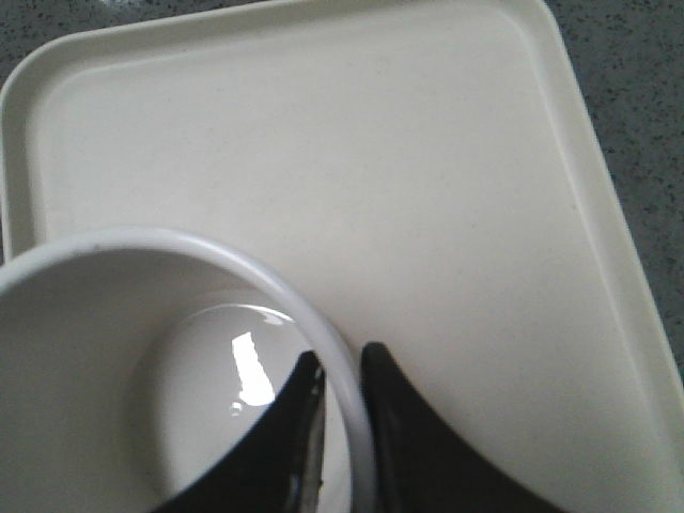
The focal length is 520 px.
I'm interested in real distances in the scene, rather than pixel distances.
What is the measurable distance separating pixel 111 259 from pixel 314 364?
0.05m

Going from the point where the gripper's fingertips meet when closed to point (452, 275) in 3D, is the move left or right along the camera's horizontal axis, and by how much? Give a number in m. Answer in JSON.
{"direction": "right", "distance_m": 0.041}

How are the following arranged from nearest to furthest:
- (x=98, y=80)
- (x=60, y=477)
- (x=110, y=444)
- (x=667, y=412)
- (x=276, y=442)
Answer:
(x=276, y=442) → (x=60, y=477) → (x=110, y=444) → (x=667, y=412) → (x=98, y=80)

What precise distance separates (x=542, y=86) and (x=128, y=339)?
184 millimetres

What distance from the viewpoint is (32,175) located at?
20.3 cm

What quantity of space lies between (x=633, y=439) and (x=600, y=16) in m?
0.17

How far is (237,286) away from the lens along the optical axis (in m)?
0.17

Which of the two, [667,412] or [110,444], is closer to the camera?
[110,444]

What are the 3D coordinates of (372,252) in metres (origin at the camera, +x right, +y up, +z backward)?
(0.013, -0.003, -0.202)

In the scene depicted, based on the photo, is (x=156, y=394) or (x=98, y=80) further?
(x=98, y=80)

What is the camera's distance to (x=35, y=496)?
12.7 cm

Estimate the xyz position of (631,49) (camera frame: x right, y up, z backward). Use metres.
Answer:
(0.125, 0.083, -0.227)

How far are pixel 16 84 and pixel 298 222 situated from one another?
0.12 m

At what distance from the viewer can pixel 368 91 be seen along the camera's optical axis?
217 millimetres

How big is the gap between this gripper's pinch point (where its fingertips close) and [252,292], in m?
0.07

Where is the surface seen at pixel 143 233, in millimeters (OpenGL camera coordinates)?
(-38, 2, -102)

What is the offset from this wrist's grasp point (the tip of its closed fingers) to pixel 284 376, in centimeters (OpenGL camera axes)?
(-2.2, -1.4, -6.8)

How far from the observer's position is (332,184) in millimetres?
208

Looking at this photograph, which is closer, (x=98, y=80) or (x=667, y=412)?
(x=667, y=412)

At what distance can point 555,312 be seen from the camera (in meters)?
0.20

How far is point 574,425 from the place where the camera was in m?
0.19

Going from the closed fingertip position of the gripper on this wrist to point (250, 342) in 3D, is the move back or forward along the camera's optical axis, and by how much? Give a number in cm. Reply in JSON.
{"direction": "forward", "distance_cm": 6.8}

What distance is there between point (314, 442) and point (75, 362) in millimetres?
83

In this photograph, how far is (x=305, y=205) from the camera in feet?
0.67

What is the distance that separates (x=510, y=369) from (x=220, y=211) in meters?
0.12

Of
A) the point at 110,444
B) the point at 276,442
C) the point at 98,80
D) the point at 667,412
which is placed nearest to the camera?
the point at 276,442

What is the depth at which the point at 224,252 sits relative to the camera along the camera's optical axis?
10.0cm
